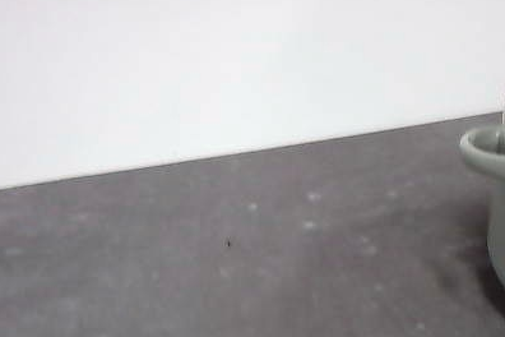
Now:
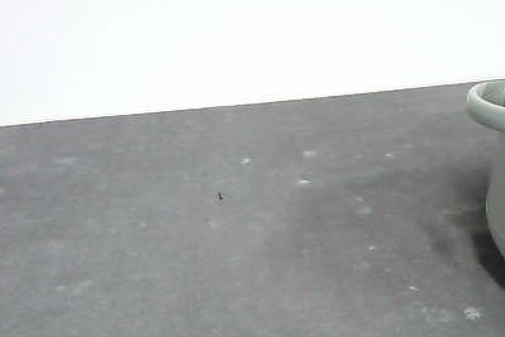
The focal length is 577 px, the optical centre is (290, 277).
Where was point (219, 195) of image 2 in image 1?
[228, 243]
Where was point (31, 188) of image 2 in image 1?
[47, 245]
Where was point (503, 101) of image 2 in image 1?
[495, 146]
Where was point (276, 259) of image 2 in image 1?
[285, 304]
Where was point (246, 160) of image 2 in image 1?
[254, 206]
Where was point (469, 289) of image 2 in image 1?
[477, 324]
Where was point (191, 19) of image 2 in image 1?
[195, 75]
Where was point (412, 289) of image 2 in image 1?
[420, 327]
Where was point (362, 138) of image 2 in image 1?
[365, 178]
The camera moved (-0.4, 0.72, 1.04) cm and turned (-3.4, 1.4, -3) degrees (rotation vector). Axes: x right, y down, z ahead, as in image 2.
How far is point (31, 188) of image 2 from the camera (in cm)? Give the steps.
Same point in image 1: (47, 245)
Lens distortion: small
Without the rotation = (47, 245) rotated by (3.4, -1.4, 3) degrees = (32, 197)
Shift in y = 197 − 188 = 9 px, too small to triangulate
Depth ≈ 55.5 cm
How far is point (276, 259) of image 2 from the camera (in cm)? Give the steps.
Same point in image 1: (285, 304)
Lens distortion: small
Without the rotation = (285, 304) rotated by (3.4, -1.4, 3) degrees = (270, 269)
Shift in y = 269 − 259 = 10 px
Pixels from centre = 269 − 277 = -8 px
Depth = (focal length × move down − pixels from centre × move ahead) ÷ shift = (577 × 0.72 − (-8) × 1.04) ÷ 10 = (415.44 − (-8.32)) ÷ 10 = 423.76 ÷ 10 = 42.4 cm
